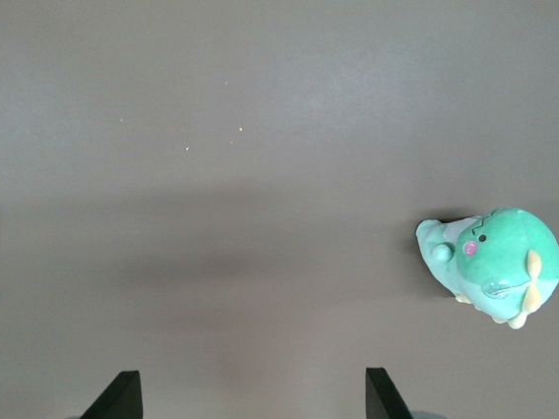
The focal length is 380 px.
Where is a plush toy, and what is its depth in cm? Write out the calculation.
Position in the image: (498, 261)
Edges: (459, 220), (542, 303)
Size in the image = sqrt((542 - 459)^2 + (303 - 220)^2) = 117 px
Physical size ≈ 13.3 cm
Distance = focal length * physical size / size in the image = 380 * 13.3 / 117 = 43.2 cm
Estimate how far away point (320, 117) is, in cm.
52.5
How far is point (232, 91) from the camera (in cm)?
51.9
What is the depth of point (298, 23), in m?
0.494
